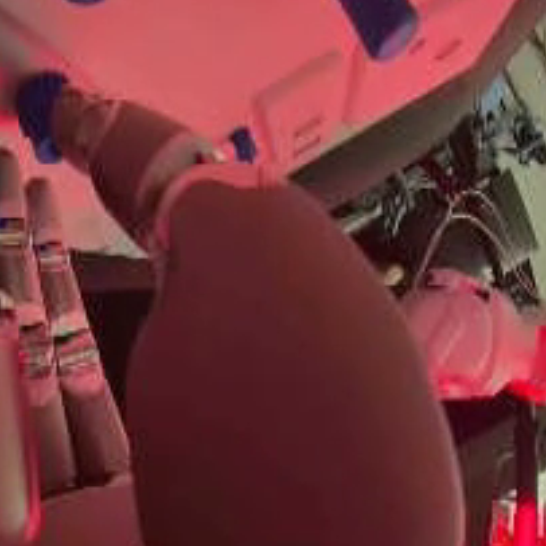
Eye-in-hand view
Hey, which is nearer the camera, the spot at x=377, y=6 or the spot at x=246, y=82? Reply in plain English. -> Of the spot at x=377, y=6 and the spot at x=246, y=82, the lower depth value goes to the spot at x=377, y=6.
Depth to the spot at x=402, y=30, please. Use cm. Reply in plain English. -> From where the picture was taken, the spot at x=402, y=30 is about 8.8 centimeters away.
What depth would a depth sensor at the camera report for the spot at x=41, y=65 in cm? Reply in plain English. -> Seen from the camera, the spot at x=41, y=65 lies at a depth of 9.2 centimeters.
am i right that the spot at x=20, y=52 is further from camera than the spot at x=286, y=44
Reply YES or NO. -> NO
